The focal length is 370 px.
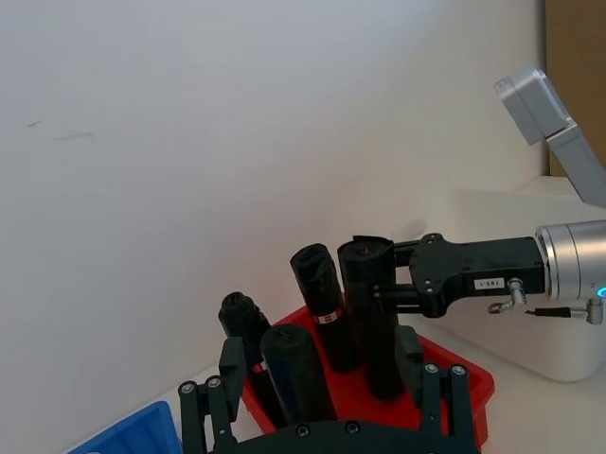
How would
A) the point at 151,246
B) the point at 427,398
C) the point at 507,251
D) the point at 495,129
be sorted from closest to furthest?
the point at 427,398
the point at 507,251
the point at 151,246
the point at 495,129

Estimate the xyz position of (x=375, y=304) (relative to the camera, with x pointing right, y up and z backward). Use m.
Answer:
(0.059, -0.068, -0.311)

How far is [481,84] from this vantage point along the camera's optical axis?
2.290ft

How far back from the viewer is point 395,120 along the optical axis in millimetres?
618

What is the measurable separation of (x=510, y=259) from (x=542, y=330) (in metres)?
0.12

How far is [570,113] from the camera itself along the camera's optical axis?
73.6 centimetres

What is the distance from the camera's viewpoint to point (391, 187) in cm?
64.0

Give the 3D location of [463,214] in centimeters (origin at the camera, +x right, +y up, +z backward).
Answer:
(25.4, 1.2, -59.7)

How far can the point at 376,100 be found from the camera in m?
0.59

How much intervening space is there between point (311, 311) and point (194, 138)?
25.9 cm

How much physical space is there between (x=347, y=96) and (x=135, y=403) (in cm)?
52.5

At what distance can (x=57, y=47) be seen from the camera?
1.276 feet

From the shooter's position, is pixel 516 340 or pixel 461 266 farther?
pixel 516 340

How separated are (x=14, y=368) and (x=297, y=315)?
32.7 centimetres

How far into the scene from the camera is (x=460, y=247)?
0.966ft

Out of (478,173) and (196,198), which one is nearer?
(196,198)

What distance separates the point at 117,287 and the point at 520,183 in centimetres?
80.5

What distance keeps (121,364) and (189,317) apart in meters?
0.10

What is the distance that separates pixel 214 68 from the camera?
1.537 ft

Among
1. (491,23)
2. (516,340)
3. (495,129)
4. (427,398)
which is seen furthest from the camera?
(495,129)

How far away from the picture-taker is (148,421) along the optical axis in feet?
1.27

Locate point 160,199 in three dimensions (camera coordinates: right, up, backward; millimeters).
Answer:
(-180, 28, -464)

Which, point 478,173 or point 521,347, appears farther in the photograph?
point 478,173
